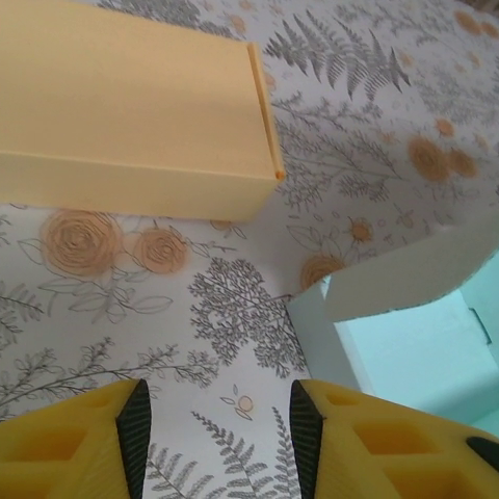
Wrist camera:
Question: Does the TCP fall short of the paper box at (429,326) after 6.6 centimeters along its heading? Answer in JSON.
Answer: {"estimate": true}

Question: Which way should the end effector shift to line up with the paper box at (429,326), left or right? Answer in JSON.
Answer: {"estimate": "right"}

